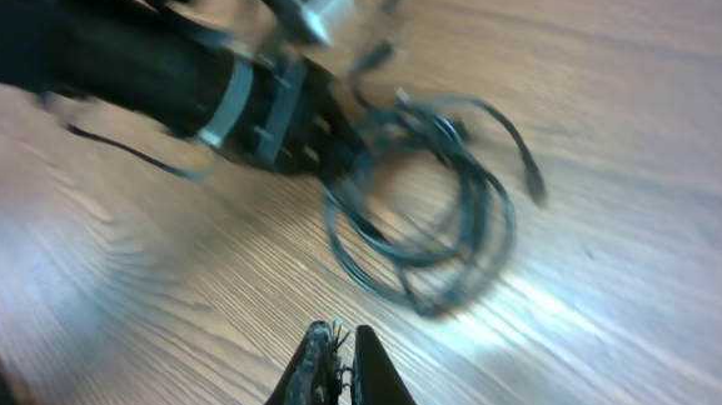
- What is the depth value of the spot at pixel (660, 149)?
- 29.3 cm
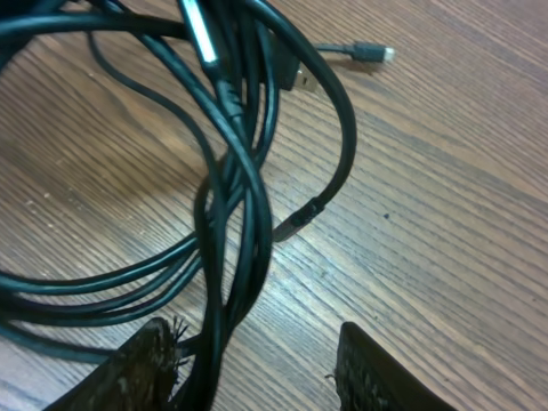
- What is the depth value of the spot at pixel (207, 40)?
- 8.7 cm
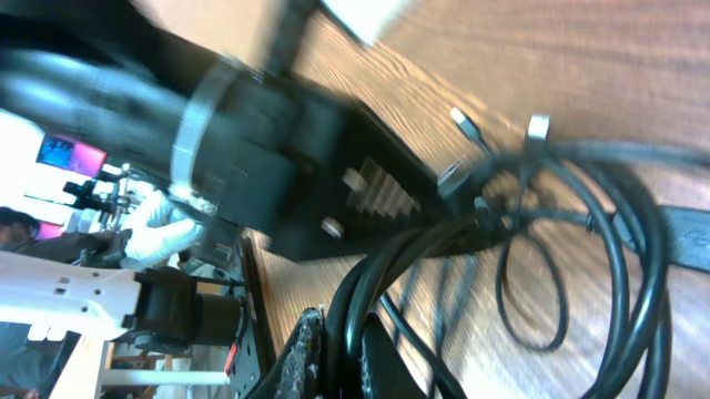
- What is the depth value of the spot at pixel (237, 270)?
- 52.5 cm
